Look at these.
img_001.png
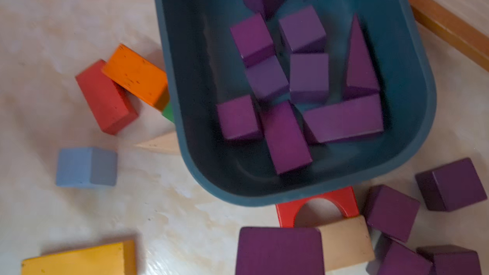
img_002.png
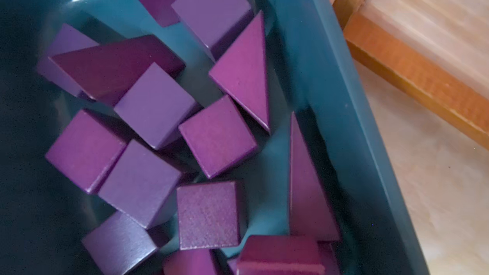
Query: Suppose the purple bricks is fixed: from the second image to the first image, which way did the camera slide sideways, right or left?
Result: left
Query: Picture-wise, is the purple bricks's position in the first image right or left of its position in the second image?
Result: right
